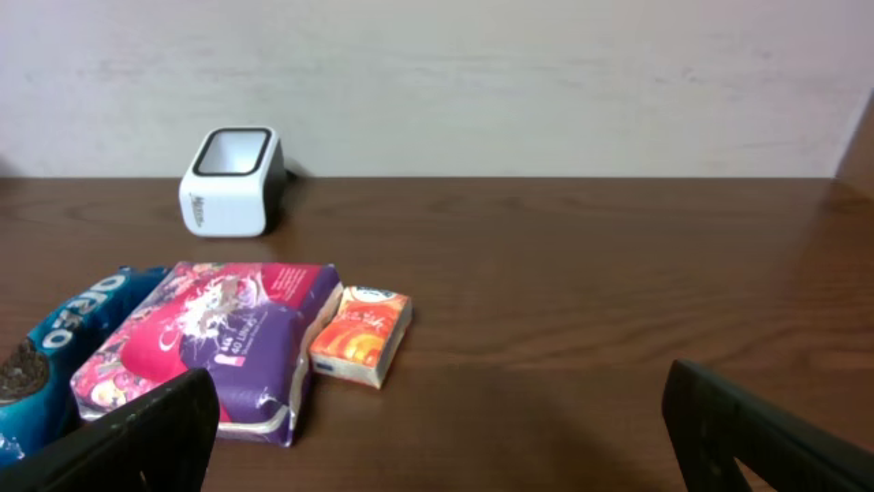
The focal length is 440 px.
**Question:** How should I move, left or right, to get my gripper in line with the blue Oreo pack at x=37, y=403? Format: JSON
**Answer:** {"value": "left"}

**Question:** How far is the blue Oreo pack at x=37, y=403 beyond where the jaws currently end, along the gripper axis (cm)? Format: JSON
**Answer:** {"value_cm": 12}

